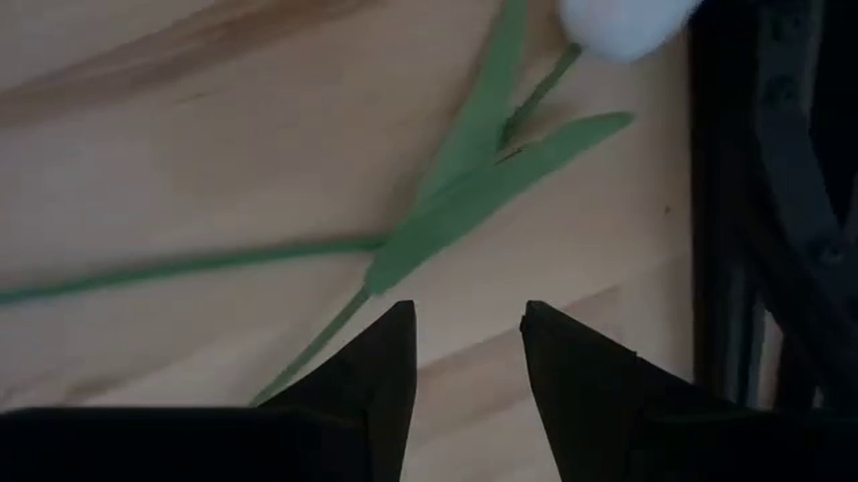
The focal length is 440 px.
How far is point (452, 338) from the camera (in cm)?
18.7
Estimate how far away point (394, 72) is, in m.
0.13
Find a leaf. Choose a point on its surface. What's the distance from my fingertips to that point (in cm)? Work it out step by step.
Where the fingertips would meet: at (475, 317), depth ≈ 10.9 cm
Leaf: at (431, 232), depth ≈ 16.0 cm
Forward = object depth - fingertip depth = 16.0 - 10.9 = 5.1 cm
Right of the fingertips ≈ -1.1 cm
Down from the fingertips ≈ -2.3 cm
Total distance = √(forward² + right² + down²) = √(5.1² + (-1.1)² + (-2.3)²) = 5.7 cm
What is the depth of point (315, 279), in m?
0.16
